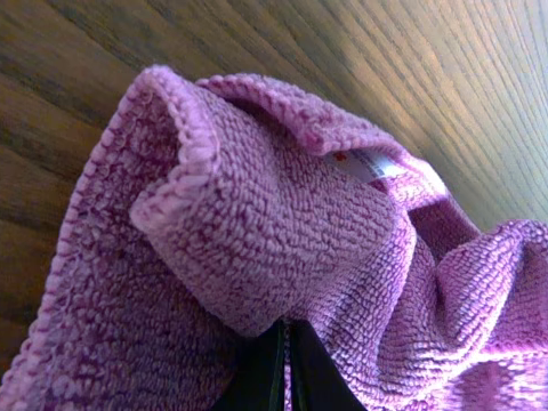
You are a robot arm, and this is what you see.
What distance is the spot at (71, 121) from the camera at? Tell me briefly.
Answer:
Somewhere near 6.1 cm.
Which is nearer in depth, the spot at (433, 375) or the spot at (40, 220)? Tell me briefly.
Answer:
Going with the spot at (40, 220).
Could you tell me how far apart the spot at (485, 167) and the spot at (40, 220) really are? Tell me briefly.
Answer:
Looks like 18.3 cm.
